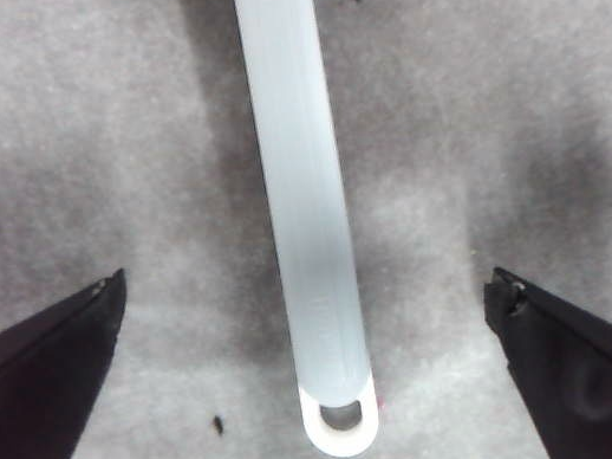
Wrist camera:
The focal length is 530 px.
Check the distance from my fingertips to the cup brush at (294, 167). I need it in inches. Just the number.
1.2
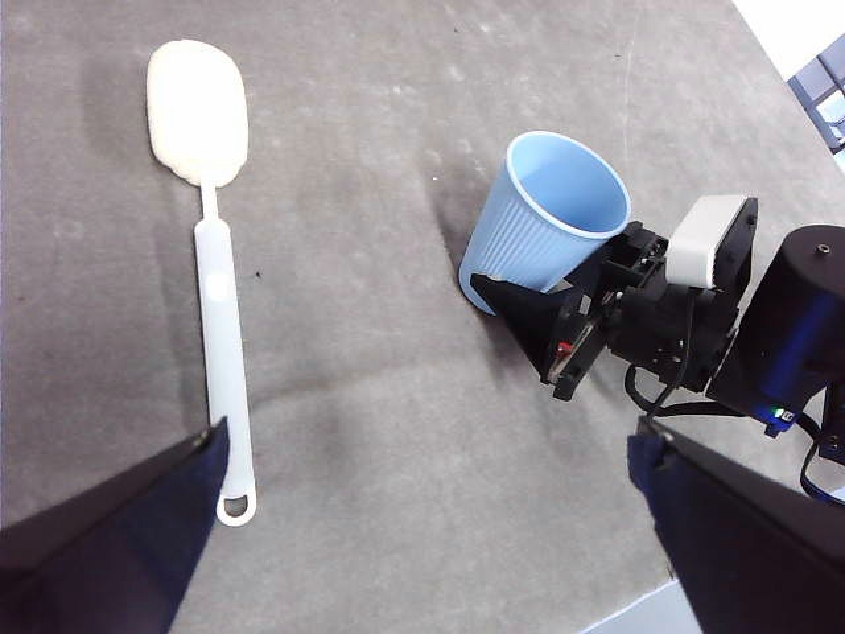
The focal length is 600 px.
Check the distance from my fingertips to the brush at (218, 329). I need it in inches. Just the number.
8.5
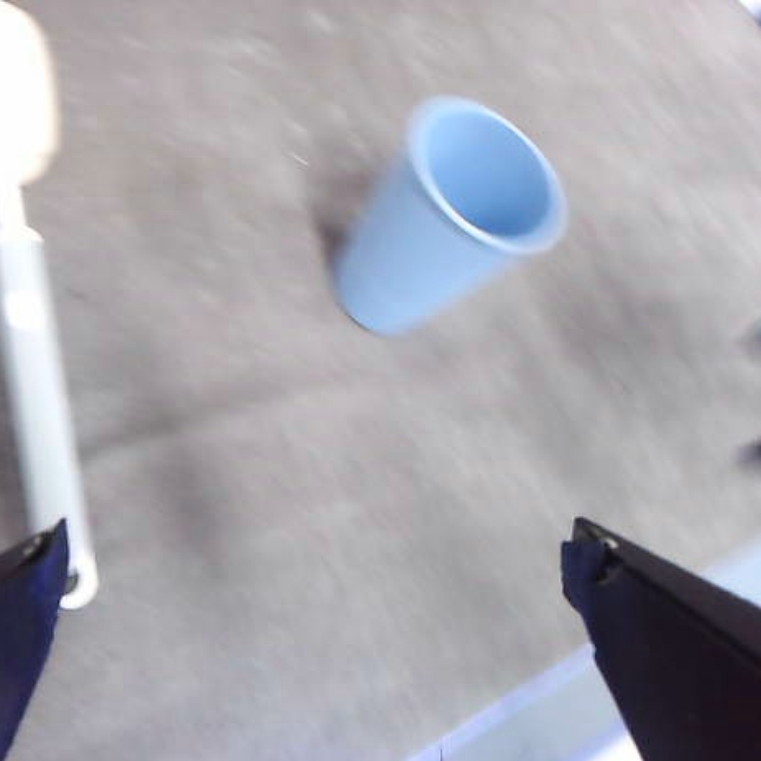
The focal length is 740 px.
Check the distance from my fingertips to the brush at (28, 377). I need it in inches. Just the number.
8.4
